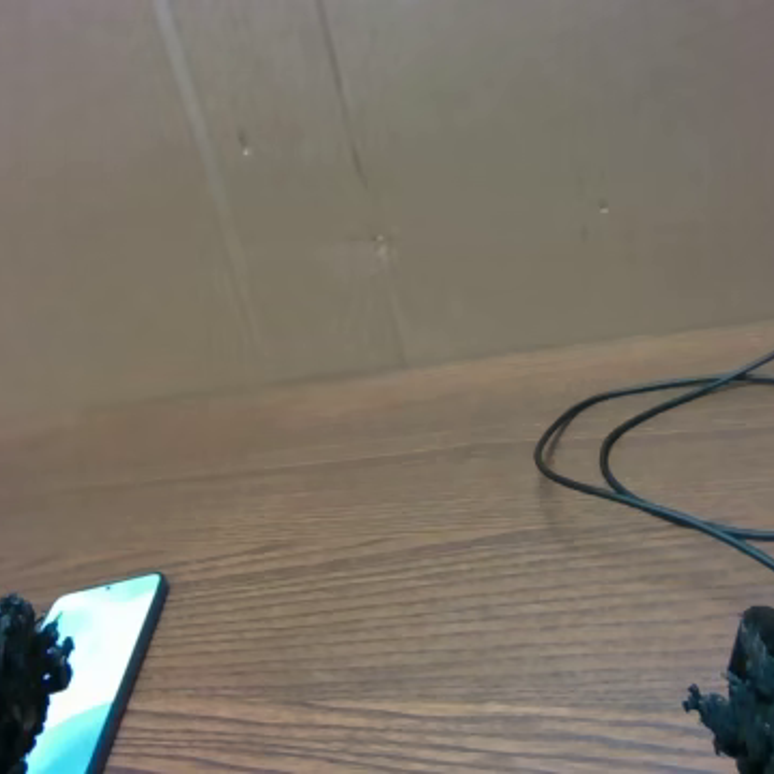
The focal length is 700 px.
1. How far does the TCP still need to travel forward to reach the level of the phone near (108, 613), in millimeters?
about 244 millimeters
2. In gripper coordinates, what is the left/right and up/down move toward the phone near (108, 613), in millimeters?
172 millimeters to the left; 224 millimeters down
